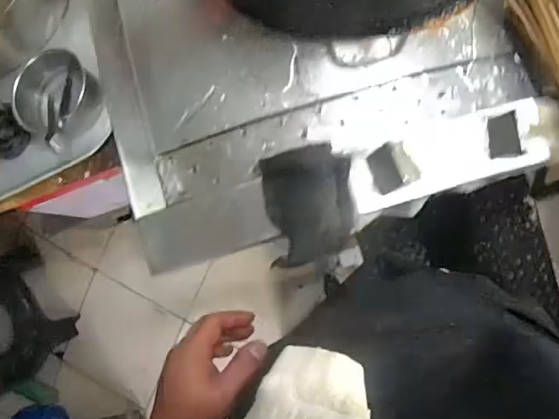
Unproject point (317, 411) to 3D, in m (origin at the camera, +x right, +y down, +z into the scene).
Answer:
(0.016, 0.090, 0.218)

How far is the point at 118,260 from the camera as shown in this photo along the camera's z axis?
4.365 ft

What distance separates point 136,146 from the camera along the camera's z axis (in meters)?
0.668

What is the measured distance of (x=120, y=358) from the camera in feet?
4.282

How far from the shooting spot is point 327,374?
22.7 centimetres

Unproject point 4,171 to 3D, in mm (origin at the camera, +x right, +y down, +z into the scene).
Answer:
(-430, -65, 725)

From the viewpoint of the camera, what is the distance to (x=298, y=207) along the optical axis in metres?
0.599

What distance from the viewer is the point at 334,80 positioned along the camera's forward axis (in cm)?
66.4

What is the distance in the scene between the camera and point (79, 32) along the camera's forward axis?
2.321ft

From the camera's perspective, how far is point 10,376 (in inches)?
50.62

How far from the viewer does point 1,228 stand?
1.338 m

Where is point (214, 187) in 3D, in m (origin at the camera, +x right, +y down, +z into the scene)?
(-0.084, -0.028, 0.669)
